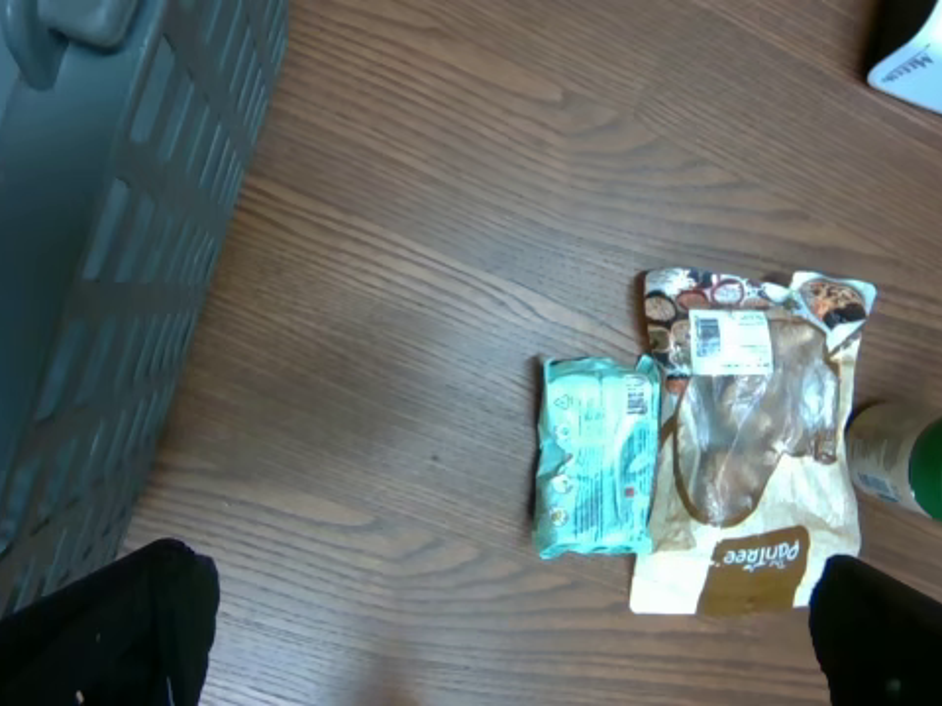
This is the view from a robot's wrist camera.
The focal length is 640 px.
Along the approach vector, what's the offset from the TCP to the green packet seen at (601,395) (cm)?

26.1

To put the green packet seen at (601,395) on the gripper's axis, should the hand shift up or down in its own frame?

down

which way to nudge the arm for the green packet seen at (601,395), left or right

right

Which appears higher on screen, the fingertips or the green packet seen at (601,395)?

the green packet seen at (601,395)

